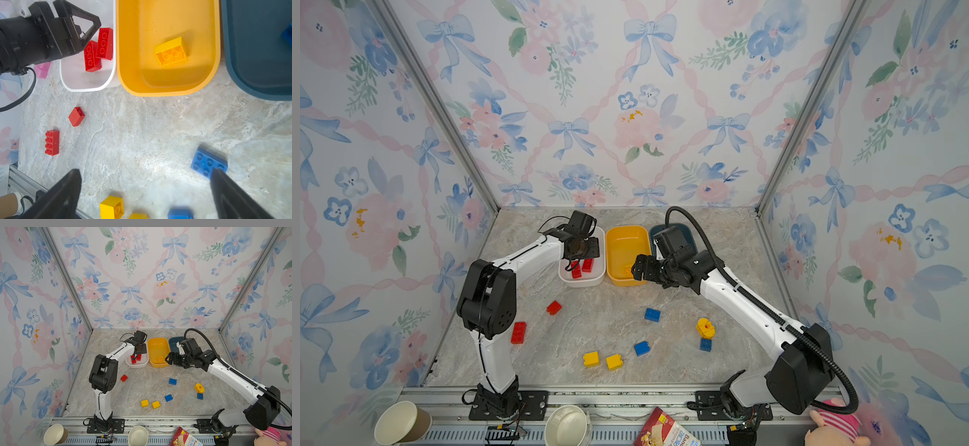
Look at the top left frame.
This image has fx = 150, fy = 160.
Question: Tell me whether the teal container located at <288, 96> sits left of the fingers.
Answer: nope

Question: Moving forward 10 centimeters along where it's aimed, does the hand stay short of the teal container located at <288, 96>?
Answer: nope

